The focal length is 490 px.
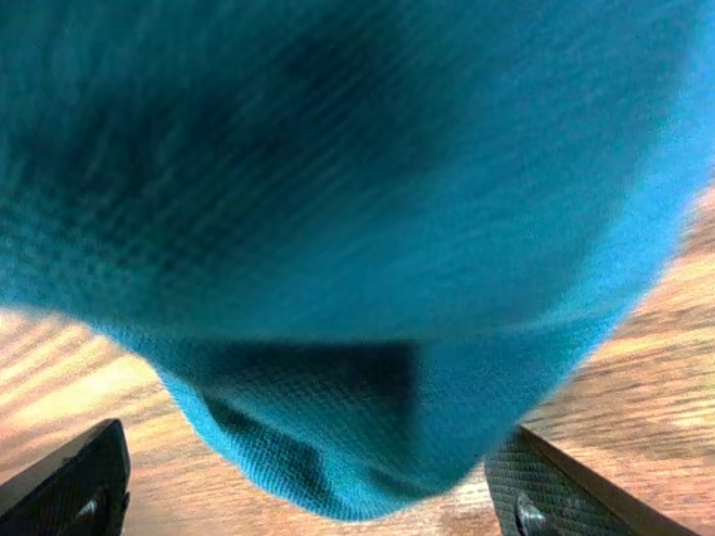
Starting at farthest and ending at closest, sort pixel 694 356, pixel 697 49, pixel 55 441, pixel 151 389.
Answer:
pixel 55 441, pixel 151 389, pixel 694 356, pixel 697 49

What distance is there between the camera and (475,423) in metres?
0.09

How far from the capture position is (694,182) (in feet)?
0.21

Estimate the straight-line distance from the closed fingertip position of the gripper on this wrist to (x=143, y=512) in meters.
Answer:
0.14

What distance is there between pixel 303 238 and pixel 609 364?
0.06 meters

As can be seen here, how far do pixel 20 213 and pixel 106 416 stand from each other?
0.10 meters

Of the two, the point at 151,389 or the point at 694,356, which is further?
the point at 151,389

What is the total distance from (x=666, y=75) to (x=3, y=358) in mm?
172

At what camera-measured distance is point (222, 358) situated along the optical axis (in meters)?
0.08

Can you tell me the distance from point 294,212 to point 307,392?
0.113ft

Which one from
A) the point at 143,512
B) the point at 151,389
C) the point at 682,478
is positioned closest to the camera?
the point at 682,478

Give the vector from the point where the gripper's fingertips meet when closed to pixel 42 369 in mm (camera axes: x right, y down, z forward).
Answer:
(-87, -4, 43)

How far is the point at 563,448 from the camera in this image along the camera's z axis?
105mm

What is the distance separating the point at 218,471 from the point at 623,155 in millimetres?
142

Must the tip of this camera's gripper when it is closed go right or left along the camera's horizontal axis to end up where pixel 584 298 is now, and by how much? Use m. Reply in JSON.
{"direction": "right", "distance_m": 0.042}

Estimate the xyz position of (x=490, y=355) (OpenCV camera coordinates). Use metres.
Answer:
(0.022, 0.015, 0.084)

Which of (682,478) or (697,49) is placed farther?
(682,478)

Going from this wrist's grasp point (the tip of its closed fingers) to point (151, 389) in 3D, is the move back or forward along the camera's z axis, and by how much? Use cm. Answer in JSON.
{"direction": "forward", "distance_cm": 3.5}

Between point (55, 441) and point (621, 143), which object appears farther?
point (55, 441)

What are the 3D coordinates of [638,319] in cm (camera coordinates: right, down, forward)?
(4.5, 0.8, 8.1)

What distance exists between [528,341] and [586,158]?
1.28 inches

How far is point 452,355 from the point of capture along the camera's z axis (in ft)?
0.27

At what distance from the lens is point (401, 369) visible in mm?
84

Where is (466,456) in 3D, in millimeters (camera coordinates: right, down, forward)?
(20, 35, 91)

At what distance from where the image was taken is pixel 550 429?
0.10 meters

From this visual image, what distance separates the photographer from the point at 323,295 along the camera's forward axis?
0.238ft

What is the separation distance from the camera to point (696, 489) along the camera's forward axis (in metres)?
0.10
